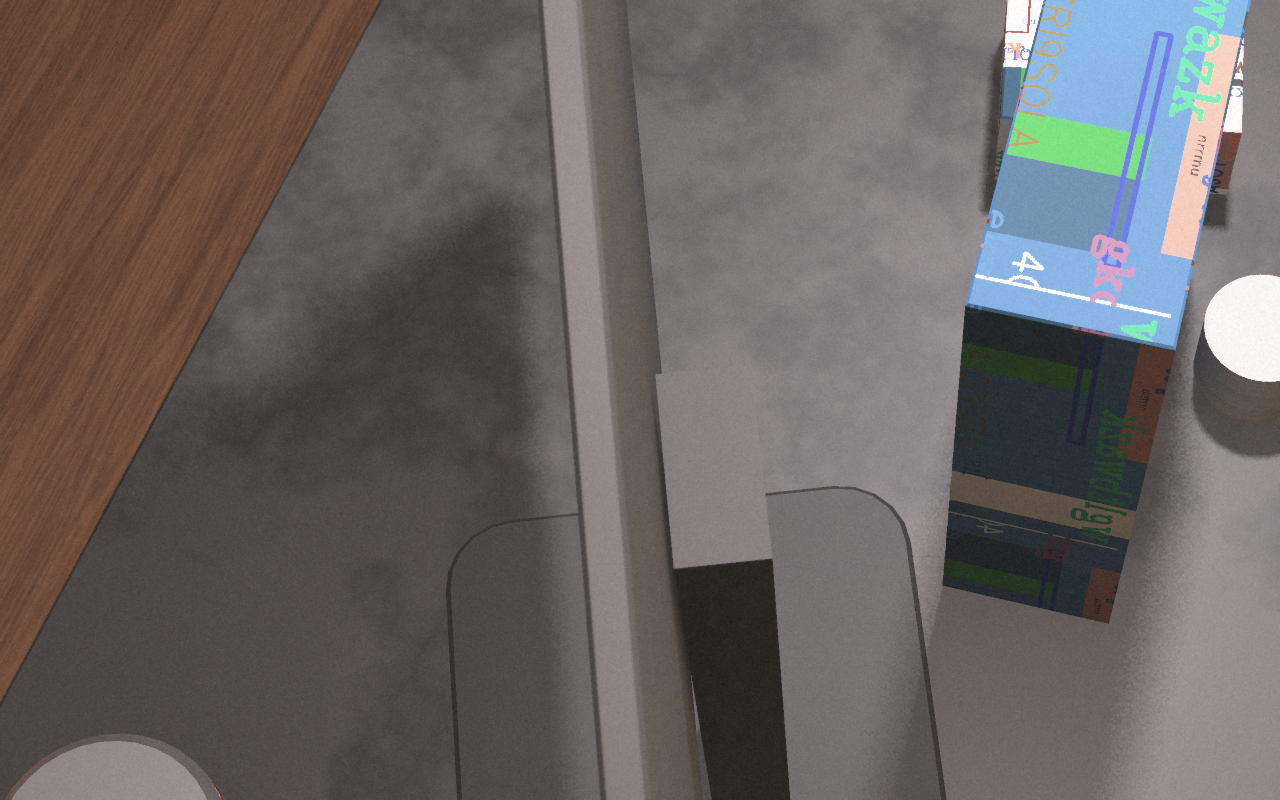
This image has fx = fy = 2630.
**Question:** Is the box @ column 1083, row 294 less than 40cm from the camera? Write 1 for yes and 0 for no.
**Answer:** 0

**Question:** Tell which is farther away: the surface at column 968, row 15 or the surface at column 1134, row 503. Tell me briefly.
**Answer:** The farther one is the surface at column 968, row 15.

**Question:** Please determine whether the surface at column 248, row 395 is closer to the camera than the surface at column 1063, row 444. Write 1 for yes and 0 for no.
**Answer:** 0

